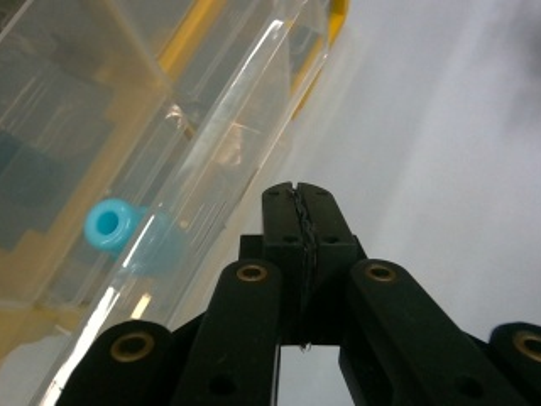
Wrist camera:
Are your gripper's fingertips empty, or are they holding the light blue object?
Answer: They're empty
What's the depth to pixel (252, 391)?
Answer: 4.9 cm.
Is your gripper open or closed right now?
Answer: Closed
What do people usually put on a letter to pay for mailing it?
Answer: A postage stamp
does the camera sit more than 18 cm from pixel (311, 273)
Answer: No.
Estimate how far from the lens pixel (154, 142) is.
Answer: 18.9 cm.
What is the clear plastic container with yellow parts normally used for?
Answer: It is normally used for storing and organizing small items.
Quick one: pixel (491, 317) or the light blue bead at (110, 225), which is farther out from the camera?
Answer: Pixel (491, 317).
